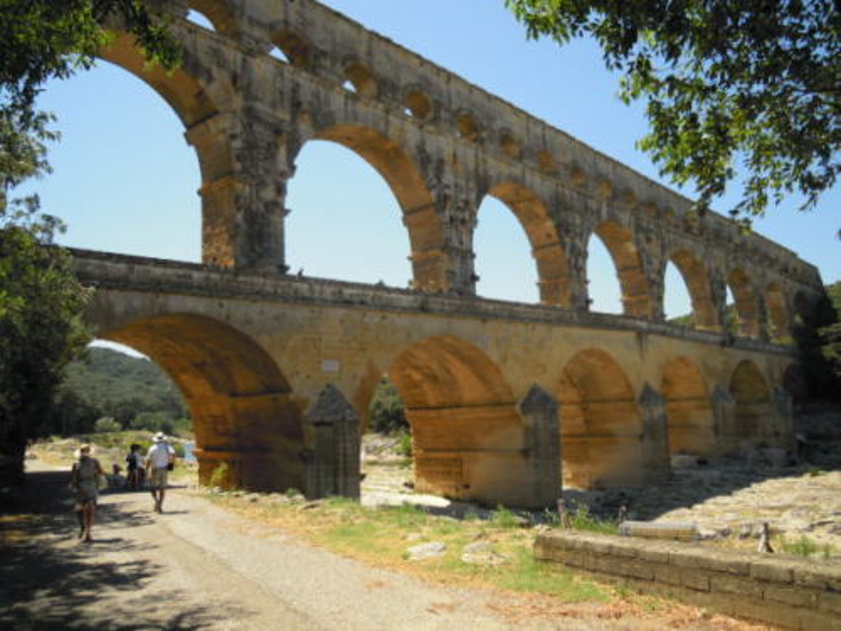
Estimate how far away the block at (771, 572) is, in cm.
574.5
